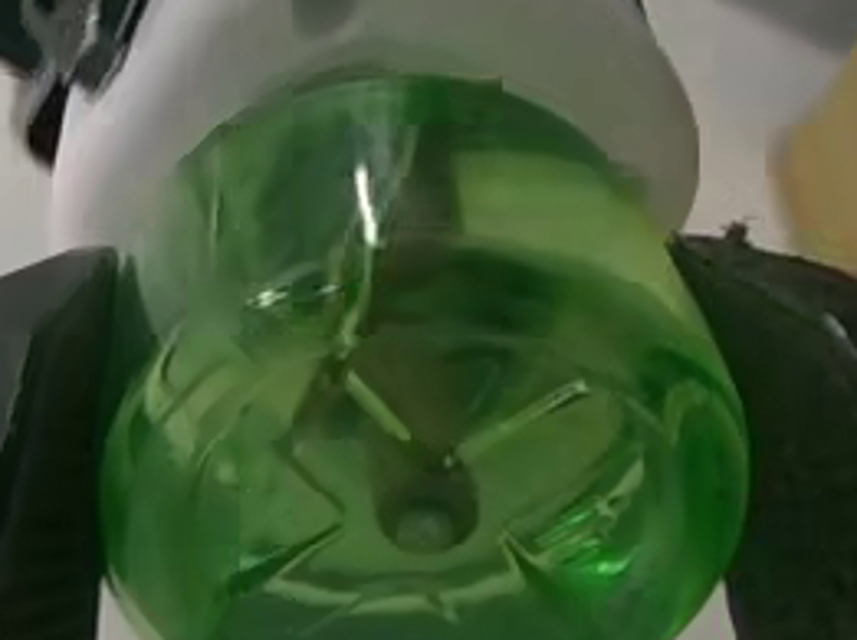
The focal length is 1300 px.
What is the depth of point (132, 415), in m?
0.078
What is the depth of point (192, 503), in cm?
7.8
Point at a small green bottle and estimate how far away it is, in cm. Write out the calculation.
Pixel: (428, 448)
Edge pixels: (119, 406), (737, 406)
Span in pixels = 737 - 119 = 618 px
Real span: about 3.7 cm
Depth = focal length * real span / span in pixels = 1300 * 3.7 / 618 = 7.8 cm
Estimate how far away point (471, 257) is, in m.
0.075
